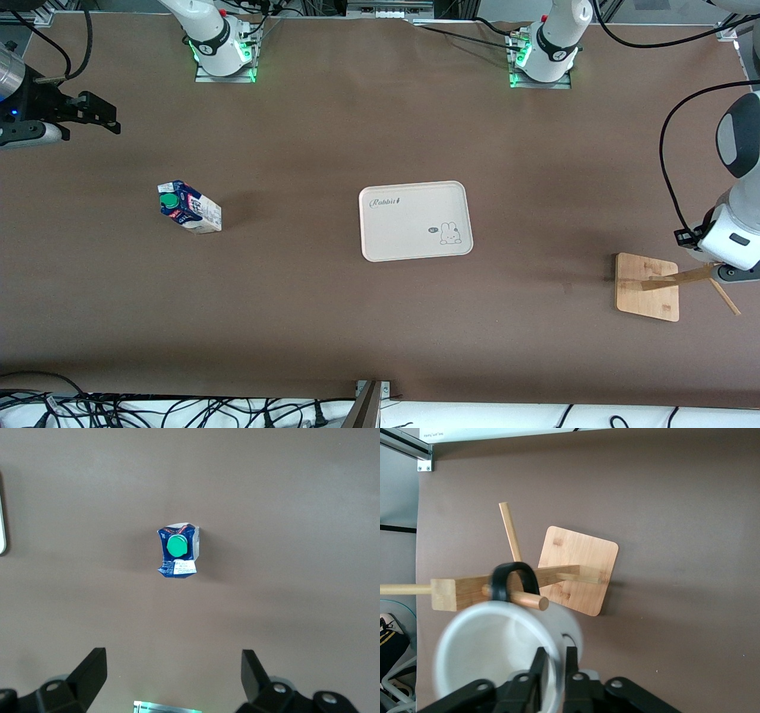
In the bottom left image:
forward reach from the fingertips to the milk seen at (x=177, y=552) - 19.9 cm
